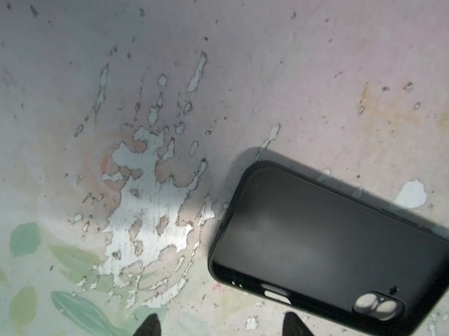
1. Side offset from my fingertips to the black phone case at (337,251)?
76 mm right
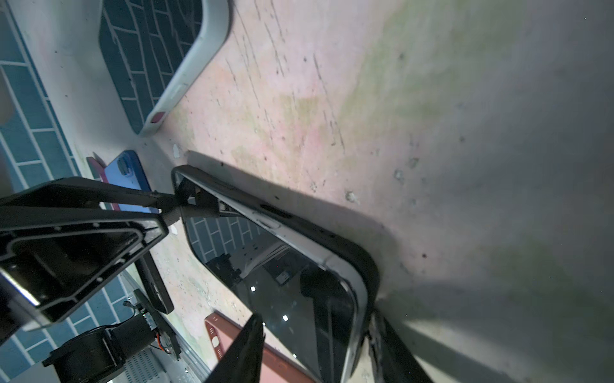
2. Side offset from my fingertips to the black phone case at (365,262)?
21 mm right
